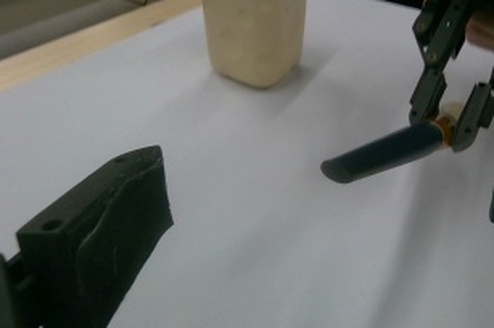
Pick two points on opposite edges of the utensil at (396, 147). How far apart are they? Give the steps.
True size: about 1.5 cm
Opposite edges: (391, 135), (404, 163)
Size in the image = sqrt((404 - 391)^2 + (163 - 135)^2) = 31 px
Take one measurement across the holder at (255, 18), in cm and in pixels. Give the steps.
True size: about 9.7 cm
Opposite edges: (203, 15), (304, 15)
Size in the image = 304 - 203 = 101 px
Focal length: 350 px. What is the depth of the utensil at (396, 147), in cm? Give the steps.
Distance from the camera = focal length * true size / size in the image = 350 * 1.5 / 31 = 16.9 cm
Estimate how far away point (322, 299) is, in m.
0.206
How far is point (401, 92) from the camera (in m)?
0.375
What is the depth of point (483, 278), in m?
0.222
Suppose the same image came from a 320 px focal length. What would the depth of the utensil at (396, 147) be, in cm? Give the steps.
Distance from the camera = focal length * true size / size in the image = 320 * 1.5 / 31 = 15.5 cm
